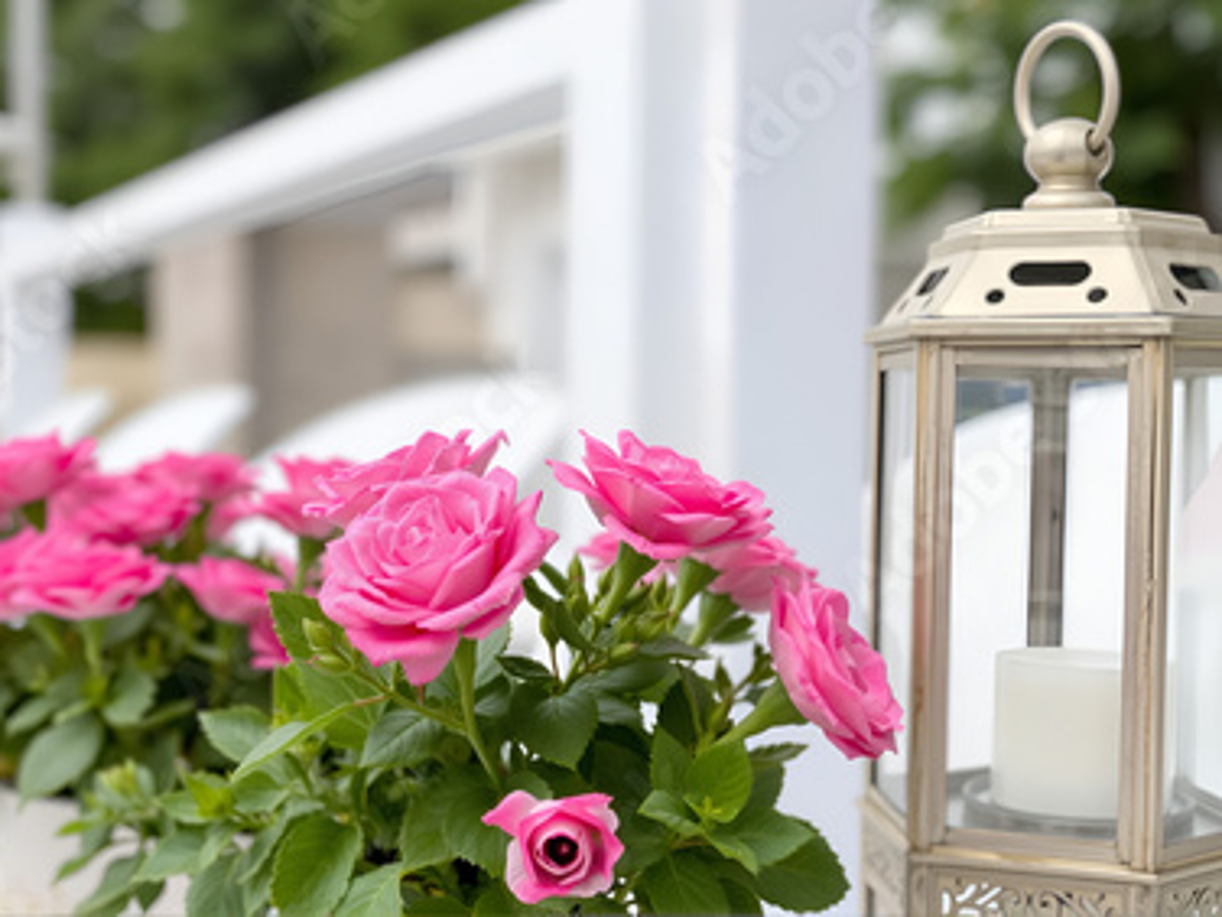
(1) In this picture, how far from the camera is the candle inside lantern seen at <1057, 733>?
Solution: Roughly 106.7 cm
(2) Give me the depth of the rose bush seen at <21, 619>.
Solution: Roughly 130.6 cm
(3) does the spot at pixel <1148, 736> sit further than 200 cm away from the lens
Solution: No
(4) For this image, determine the depth of the lantern handle ring.
Solution: Roughly 106.7 cm
(5) If you stretched a string from the lantern handle ring seen at <1103, 66> straight to the spot at pixel <797, 495>, how long would it be?
Solution: Roughly 30.4 cm
(6) Not the pixel distance, the real one: how far is the candle inside lantern seen at <1057, 733> from the rose bush seen at <21, 619>?
Solution: Roughly 54.4 cm
